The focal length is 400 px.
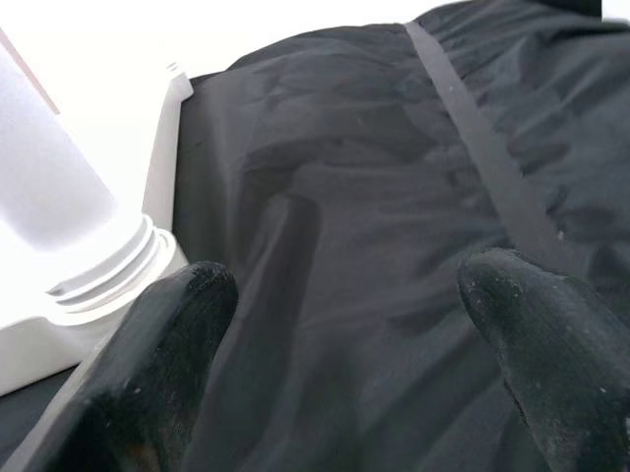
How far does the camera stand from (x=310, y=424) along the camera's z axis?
135 mm

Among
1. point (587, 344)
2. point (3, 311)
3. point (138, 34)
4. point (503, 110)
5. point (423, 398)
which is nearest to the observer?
point (587, 344)

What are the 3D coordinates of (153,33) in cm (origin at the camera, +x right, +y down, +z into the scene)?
(-24.0, -29.1, 58.3)

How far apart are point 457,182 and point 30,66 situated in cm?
70.6

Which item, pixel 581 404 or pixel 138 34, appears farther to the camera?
pixel 138 34

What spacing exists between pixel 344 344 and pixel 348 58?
12.45 inches

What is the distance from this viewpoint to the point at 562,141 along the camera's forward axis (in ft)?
0.704

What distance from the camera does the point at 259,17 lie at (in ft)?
1.853

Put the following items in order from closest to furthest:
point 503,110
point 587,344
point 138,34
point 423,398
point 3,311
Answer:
point 587,344
point 423,398
point 3,311
point 503,110
point 138,34

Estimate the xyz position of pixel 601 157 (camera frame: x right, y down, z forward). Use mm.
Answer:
(141, -36, 195)

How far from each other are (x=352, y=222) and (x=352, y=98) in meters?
0.145

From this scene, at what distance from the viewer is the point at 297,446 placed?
0.130 metres

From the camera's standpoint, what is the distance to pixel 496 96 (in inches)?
10.74

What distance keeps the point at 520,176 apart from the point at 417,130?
8.3cm

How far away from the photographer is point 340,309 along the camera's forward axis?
16.9cm

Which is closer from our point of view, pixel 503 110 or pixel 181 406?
pixel 181 406

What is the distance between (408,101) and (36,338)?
0.274m

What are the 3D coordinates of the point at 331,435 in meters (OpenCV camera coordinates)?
(0.005, 0.068, 0.131)

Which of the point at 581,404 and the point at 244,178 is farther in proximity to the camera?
the point at 244,178

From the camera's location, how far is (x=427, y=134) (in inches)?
10.30

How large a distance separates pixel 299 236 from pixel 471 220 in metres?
0.084

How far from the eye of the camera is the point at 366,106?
0.300 m

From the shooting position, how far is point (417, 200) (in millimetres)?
209
